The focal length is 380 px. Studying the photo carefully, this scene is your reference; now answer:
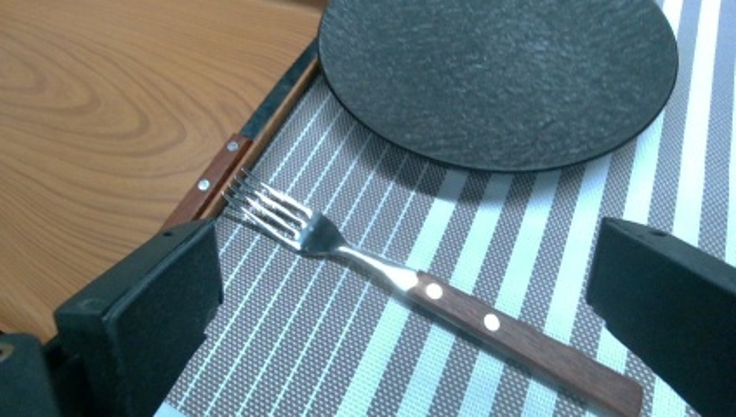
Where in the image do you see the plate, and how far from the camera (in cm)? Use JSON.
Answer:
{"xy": [499, 73], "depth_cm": 22.8}

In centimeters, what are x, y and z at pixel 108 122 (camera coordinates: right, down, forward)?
(-16.5, -5.4, 23.9)

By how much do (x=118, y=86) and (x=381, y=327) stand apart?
0.236 metres

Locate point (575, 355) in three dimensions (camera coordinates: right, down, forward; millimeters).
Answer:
(86, 61, 155)

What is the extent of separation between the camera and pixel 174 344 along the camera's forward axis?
7.3 cm

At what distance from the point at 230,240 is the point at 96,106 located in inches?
5.63

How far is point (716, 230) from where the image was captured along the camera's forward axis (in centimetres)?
18.7

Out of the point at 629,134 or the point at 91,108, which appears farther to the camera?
the point at 91,108

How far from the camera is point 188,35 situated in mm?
274

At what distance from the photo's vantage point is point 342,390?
0.161 metres

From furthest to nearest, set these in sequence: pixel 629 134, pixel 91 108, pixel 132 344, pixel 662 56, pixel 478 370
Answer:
pixel 91 108, pixel 662 56, pixel 629 134, pixel 478 370, pixel 132 344

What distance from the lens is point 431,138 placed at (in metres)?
0.198

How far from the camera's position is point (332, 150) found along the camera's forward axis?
8.71 inches

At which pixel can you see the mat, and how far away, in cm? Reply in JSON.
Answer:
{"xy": [452, 216], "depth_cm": 19.7}

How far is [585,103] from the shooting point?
210mm

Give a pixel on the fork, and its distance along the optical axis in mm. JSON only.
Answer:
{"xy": [417, 291], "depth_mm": 172}

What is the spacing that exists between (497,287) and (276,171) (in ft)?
0.437

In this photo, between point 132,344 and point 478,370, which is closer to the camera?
point 132,344

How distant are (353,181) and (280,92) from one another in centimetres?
7.5

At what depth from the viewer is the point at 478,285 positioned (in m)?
0.180

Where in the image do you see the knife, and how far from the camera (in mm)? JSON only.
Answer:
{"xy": [221, 171], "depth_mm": 203}
